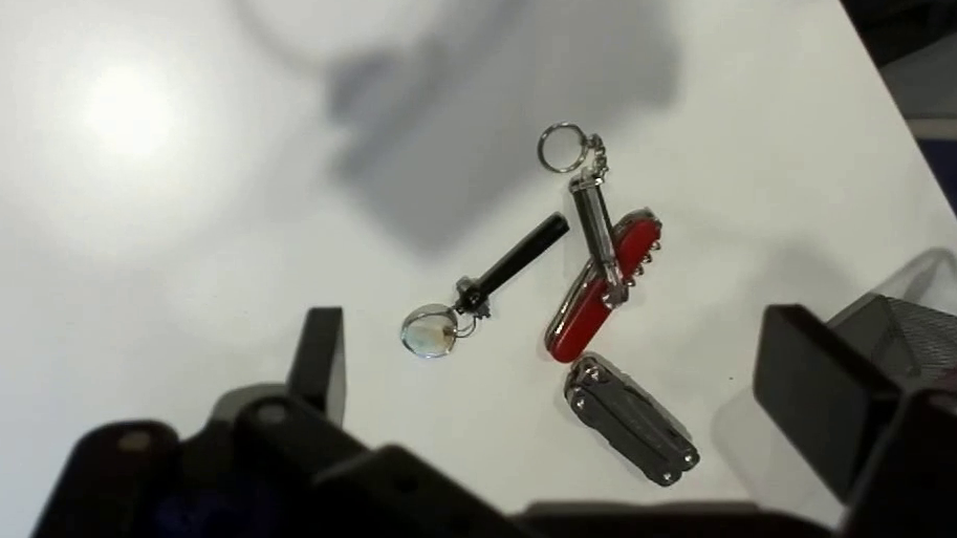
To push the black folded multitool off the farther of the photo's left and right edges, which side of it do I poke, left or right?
right
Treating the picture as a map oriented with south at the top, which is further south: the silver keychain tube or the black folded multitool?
the silver keychain tube
